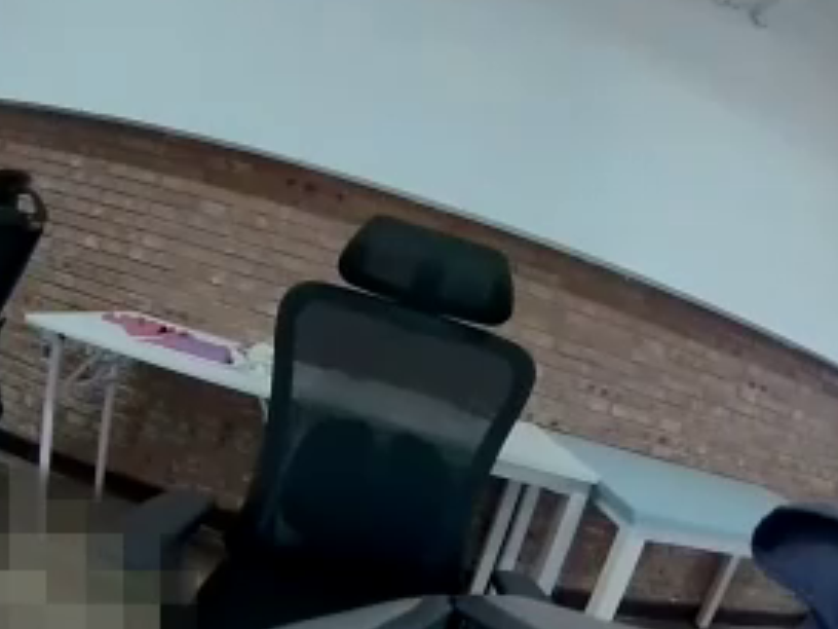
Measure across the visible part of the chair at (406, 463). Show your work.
Real span ≈ 42.7 cm
Edge pixels: (265, 422), (484, 486)
Apparent span = √((484 − 265)² + (486 − 422)²) = 228 px
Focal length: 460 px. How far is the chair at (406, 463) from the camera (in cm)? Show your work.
Depth = focal length × real span / apparent span = 460 × 42.7 / 228 = 86.1 cm
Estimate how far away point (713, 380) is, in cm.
180.2
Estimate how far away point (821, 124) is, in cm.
157.7
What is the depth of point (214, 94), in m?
1.351
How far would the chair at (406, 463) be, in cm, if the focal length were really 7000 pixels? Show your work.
Depth = focal length × real span / apparent span = 7000 × 42.7 / 228 = 1311.0 cm
